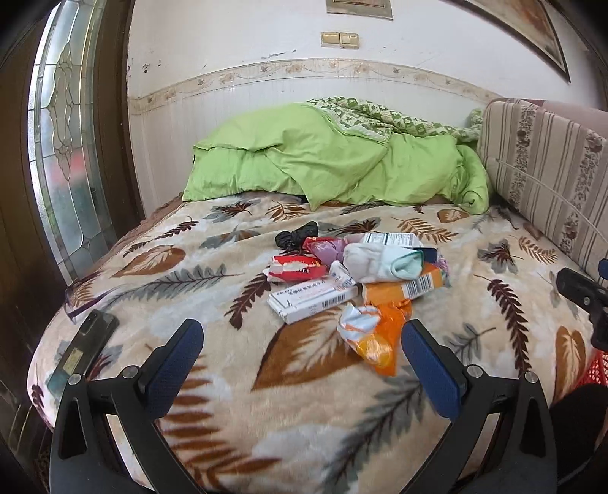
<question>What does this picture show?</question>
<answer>It shows a gripper reaching over a bed with a leaf-patterned cover, where a small pile of boxes, packets and cloth items sits in the middle.</answer>
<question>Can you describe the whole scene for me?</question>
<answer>A bed covered in a cream sheet with brown and grey leaf prints holds a cluster of small boxes, wrappers and bundled fabric, with a dark phone-like object off to the left. A rumpled green cover lies at the back against a pale wall, and a striped, patterned cushion or seat back stands on the right. A decorative glass panel is on the left, and the two jaws of a gripper reach in from the bottom.</answer>
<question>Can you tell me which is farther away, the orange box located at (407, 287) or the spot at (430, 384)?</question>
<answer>The orange box located at (407, 287)</answer>
